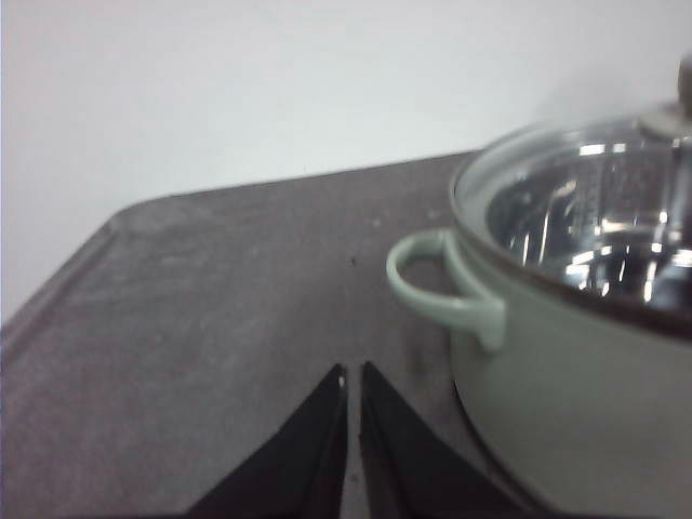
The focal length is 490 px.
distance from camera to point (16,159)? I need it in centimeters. I'd estimate 73.0 cm.
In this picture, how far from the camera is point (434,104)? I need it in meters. Roughly 0.713 m from the viewpoint.
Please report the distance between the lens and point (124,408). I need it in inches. Roughly 14.2 in.
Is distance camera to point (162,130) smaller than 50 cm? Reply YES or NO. NO
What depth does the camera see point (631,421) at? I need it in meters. About 0.167 m.
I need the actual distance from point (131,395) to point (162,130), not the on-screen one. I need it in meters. Around 0.466 m, point to point.
